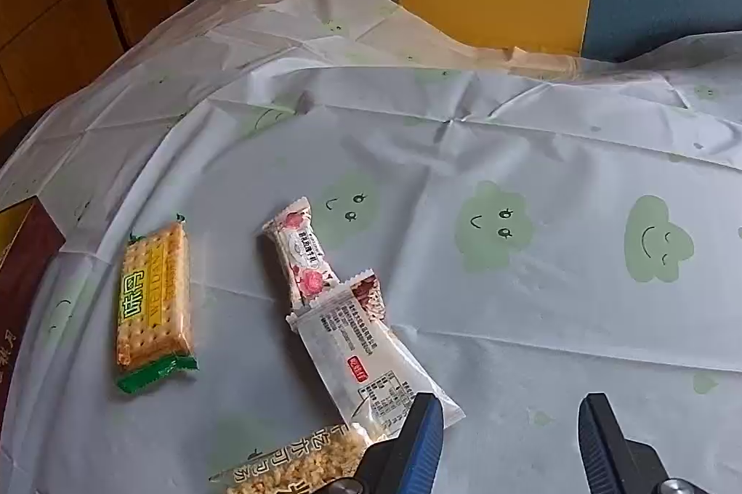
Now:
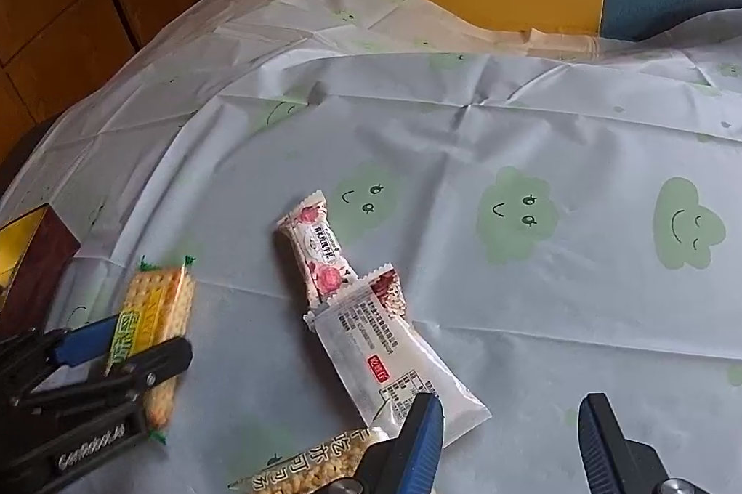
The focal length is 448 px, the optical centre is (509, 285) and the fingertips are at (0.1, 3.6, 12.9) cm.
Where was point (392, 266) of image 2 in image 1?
[373, 272]
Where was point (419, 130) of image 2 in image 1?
[402, 142]
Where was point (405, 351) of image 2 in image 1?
[384, 353]
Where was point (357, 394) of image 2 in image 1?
[337, 392]
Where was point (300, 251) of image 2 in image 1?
[284, 255]
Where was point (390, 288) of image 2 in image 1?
[371, 293]
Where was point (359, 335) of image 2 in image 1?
[340, 337]
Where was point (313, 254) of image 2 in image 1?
[297, 258]
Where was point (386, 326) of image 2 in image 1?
[367, 329]
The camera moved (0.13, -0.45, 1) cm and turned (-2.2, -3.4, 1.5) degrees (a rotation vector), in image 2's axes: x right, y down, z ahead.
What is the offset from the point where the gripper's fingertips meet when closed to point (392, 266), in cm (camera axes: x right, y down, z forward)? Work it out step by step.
In image 1: (373, 272)
Lens distortion: too large to triangulate
Estimated depth ≈ 21.5 cm
Right of the camera ≈ -5.8 cm
Down from the camera ≈ -1.0 cm
Offset = (right, down, depth) - fingertips = (-5.8, -1.0, 21.5) - (0.1, 3.6, 12.9) = (-5.9, -4.6, 8.6) cm
Between the fingers? no
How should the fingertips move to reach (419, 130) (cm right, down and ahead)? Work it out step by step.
In image 1: (402, 142)
Lens distortion: small
With the camera's turn undone = (402, 142) rotated by (2.2, 3.4, -1.5) degrees = (425, 127)
Parallax in x = 425 - 419 = 6 px, too small to triangulate
Estimated depth ≈ 28.5 cm
Right of the camera ≈ -6.1 cm
Down from the camera ≈ -10.5 cm
Offset = (right, down, depth) - fingertips = (-6.1, -10.5, 28.5) - (0.1, 3.6, 12.9) = (-6.2, -14.1, 15.6) cm
Between the fingers? no
